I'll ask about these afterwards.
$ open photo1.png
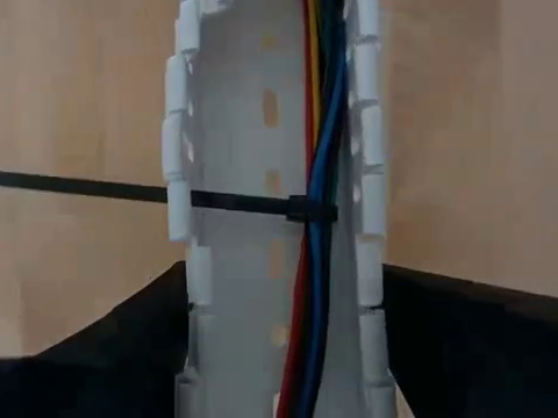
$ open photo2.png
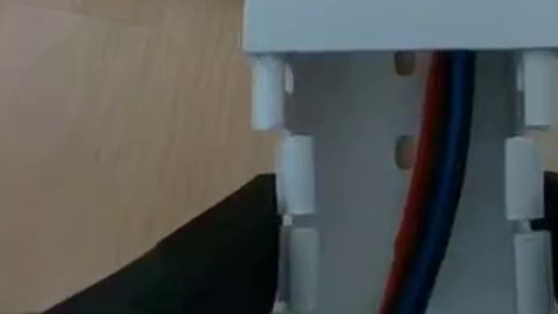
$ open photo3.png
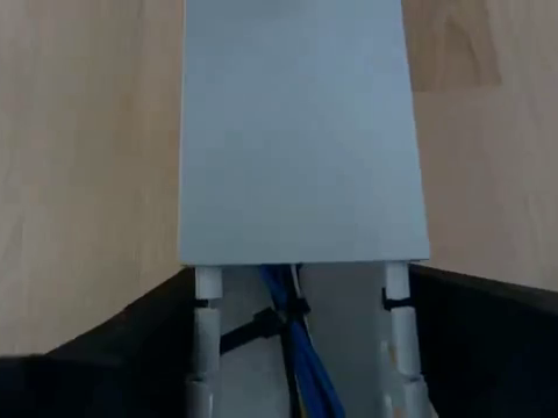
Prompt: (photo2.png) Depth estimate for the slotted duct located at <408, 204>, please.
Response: ~9.3 cm.

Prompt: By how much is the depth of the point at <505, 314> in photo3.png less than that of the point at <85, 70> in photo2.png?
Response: 8.4 cm.

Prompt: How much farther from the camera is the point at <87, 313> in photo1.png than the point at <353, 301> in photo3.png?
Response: 4.8 cm.

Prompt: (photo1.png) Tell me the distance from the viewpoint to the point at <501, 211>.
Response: ~16.2 cm.

